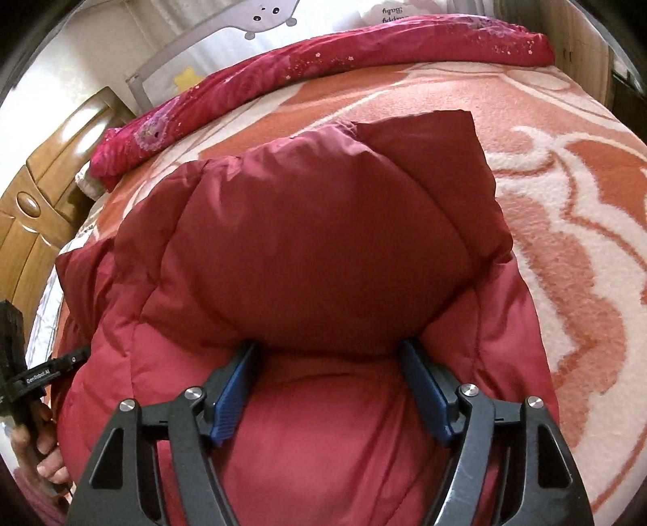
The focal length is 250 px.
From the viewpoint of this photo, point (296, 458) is eight centimetres away.
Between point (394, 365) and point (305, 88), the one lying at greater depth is point (305, 88).
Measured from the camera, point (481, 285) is ten centimetres away.
